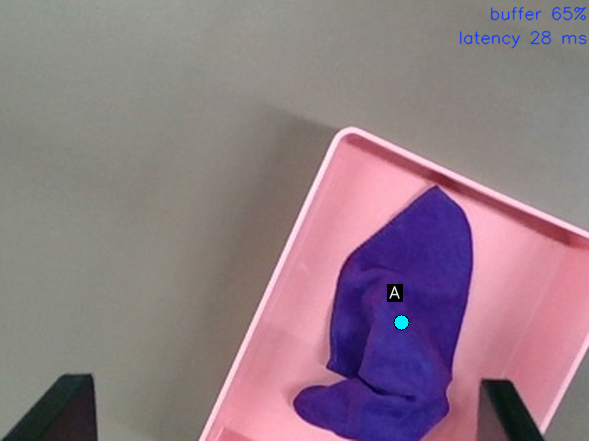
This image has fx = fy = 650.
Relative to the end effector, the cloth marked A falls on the right.
